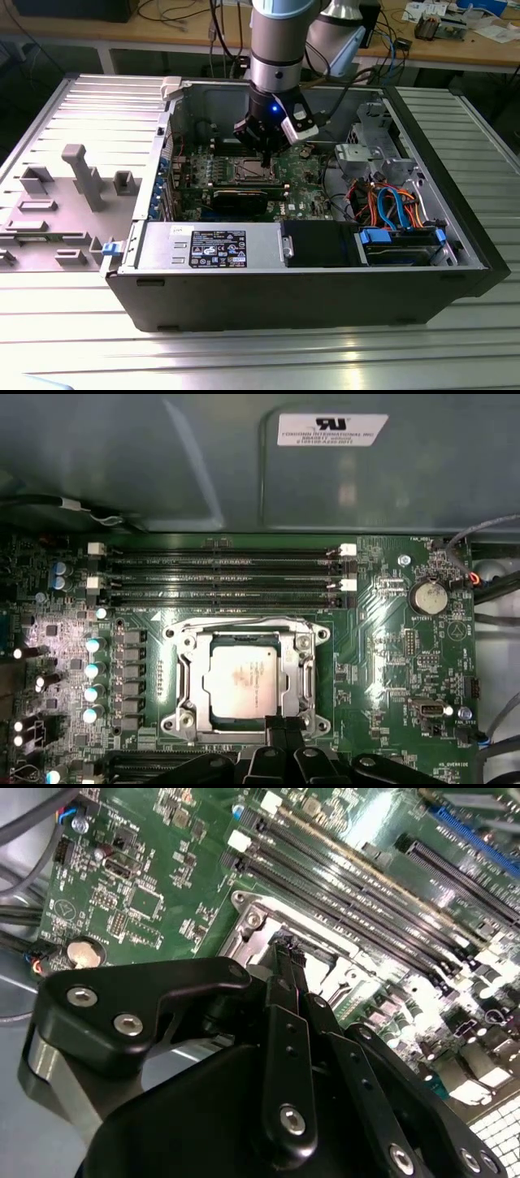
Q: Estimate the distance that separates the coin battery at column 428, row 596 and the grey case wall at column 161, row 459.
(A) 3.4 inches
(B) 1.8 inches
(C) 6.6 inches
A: (C) 6.6 inches
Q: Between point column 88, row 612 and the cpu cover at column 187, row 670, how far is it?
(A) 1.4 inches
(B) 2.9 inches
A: (B) 2.9 inches
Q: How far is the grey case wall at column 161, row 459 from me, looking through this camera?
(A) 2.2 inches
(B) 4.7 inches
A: (B) 4.7 inches
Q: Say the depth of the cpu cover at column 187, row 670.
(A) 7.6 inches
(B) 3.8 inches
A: (A) 7.6 inches
